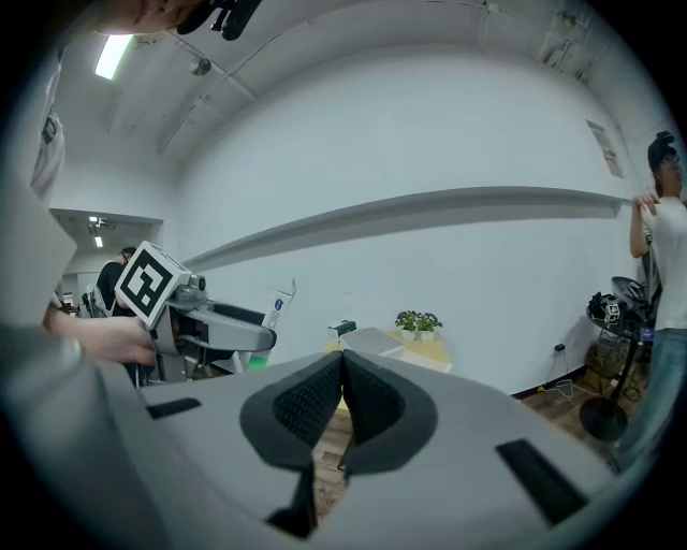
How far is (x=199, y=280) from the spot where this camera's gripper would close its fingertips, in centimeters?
19.4

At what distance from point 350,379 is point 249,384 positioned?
0.060 meters

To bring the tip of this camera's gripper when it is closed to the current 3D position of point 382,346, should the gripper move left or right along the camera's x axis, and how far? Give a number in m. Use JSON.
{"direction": "right", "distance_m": 0.158}

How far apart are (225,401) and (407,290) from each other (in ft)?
3.140

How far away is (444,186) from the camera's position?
2.215 feet

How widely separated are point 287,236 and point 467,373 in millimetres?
1565

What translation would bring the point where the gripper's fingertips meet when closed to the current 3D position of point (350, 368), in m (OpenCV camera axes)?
(0.011, 0.008, -0.013)

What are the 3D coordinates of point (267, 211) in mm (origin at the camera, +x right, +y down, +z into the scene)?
(-526, -424, 1015)

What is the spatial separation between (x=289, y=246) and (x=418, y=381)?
1201 millimetres

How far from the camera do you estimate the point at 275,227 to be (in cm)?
100.9

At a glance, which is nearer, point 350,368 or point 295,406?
point 295,406

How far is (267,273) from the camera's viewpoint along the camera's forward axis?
48.75 inches

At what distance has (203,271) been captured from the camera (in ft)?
5.280

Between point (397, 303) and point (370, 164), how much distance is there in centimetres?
80.3

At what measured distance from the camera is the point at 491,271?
2.434 feet

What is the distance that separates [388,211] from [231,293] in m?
1.586

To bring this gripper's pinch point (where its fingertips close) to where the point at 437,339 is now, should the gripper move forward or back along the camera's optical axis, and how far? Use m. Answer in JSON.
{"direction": "forward", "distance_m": 0.613}

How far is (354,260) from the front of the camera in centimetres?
100.1

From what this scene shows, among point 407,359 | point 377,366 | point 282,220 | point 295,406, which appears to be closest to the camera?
point 295,406

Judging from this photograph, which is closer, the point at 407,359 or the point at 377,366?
the point at 377,366

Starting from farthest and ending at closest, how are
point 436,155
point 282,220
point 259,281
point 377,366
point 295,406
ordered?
point 259,281 → point 282,220 → point 436,155 → point 377,366 → point 295,406

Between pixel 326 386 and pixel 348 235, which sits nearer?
pixel 326 386

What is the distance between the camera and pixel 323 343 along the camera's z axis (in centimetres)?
110.3

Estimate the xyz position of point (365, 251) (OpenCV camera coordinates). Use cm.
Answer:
(12.8, -12.7, 97.7)

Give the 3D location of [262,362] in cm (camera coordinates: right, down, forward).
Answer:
(-9.2, 10.1, 15.7)

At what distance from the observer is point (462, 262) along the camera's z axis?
0.799 metres

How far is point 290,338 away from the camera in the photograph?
3.943 feet
